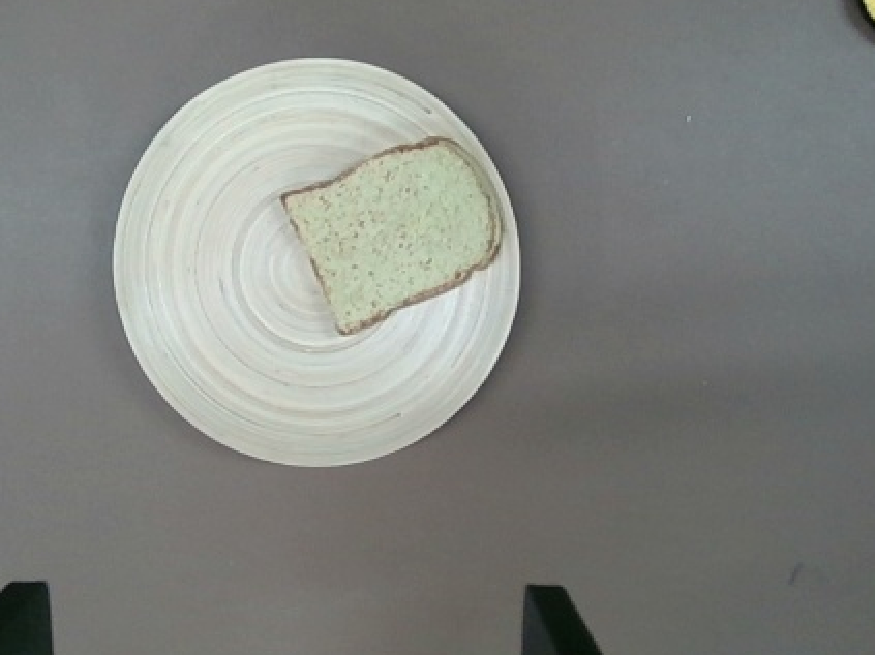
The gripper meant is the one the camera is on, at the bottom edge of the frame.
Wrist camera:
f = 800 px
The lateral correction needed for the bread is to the right.
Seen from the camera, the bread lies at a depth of 586 mm.
